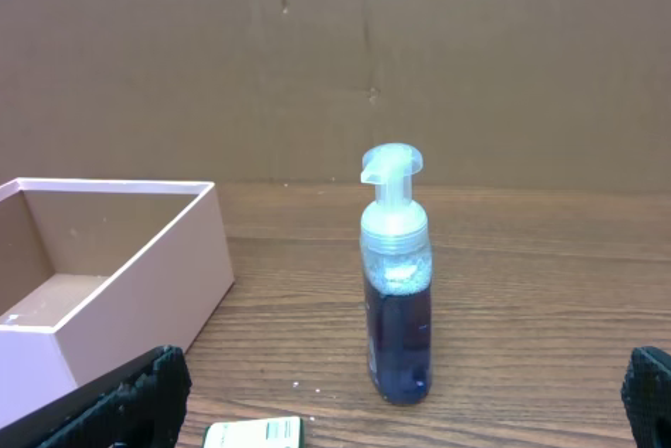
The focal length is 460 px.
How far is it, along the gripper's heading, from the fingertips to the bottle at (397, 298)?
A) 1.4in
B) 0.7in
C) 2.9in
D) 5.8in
D) 5.8in
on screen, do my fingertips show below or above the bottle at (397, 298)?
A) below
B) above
A) below
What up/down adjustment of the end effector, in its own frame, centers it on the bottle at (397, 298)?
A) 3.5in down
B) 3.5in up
A) 3.5in down
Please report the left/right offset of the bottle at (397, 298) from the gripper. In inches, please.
0.1in left
